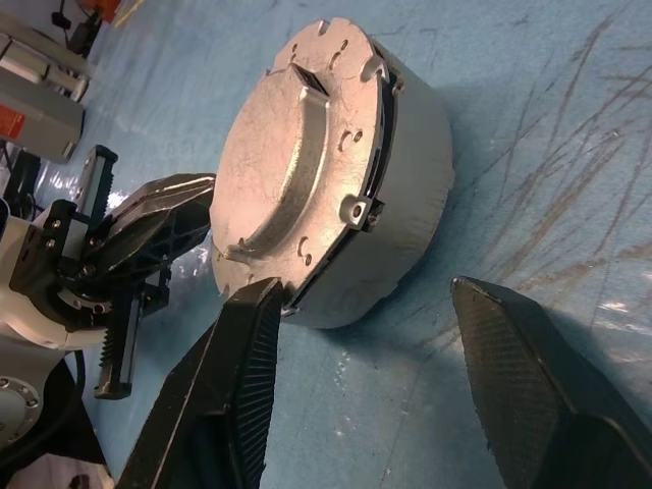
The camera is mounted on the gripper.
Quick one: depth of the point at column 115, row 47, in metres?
Roughly 0.671 meters
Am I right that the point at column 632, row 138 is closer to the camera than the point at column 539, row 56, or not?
Yep
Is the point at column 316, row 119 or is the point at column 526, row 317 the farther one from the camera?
The point at column 316, row 119
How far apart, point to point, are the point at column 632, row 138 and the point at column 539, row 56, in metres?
Roughly 0.039 meters
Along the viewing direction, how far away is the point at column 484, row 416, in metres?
Roughly 0.089 meters
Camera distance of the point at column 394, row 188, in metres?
Roughly 0.103 meters
